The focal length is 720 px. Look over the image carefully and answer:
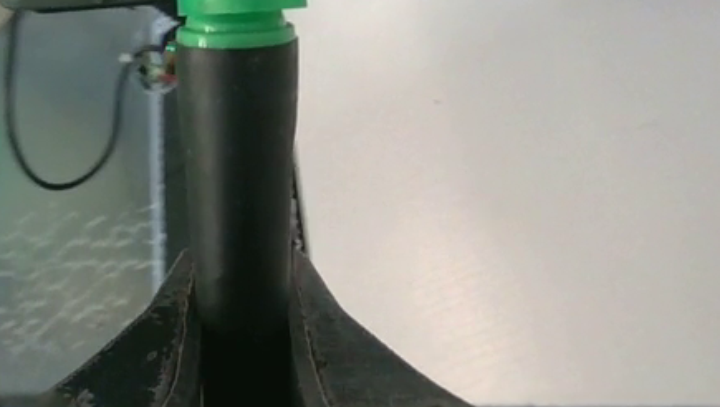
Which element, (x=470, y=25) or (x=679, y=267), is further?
(x=470, y=25)

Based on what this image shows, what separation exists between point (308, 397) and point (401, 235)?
1.077ft

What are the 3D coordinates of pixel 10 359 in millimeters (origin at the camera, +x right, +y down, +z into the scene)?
(-297, 134, 576)

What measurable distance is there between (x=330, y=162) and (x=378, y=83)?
0.190 feet

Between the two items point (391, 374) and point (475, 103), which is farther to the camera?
point (475, 103)

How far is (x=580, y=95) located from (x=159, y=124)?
330mm

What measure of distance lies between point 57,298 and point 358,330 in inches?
20.99

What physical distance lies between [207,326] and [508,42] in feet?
1.117

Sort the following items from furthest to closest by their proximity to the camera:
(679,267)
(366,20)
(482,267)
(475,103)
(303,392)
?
1. (366,20)
2. (475,103)
3. (482,267)
4. (679,267)
5. (303,392)

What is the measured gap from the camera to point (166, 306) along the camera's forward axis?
0.104m

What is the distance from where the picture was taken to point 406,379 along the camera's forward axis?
0.085 meters

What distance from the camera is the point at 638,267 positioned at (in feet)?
1.085

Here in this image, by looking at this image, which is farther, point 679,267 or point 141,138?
point 141,138

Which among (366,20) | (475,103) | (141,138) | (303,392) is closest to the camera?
(303,392)

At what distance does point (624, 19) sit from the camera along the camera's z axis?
1.223 feet

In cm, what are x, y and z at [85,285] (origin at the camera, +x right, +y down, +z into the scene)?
(-21.9, 6.6, 54.7)

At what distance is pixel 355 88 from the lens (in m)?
0.461

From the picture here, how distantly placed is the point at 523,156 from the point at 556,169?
1.9 centimetres

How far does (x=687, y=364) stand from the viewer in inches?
12.13

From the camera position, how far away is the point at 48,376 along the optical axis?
53.7 centimetres

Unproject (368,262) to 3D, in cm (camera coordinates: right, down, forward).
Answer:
(0.3, 3.3, 41.1)

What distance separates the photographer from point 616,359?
0.323m

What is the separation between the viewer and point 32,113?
70.2 centimetres
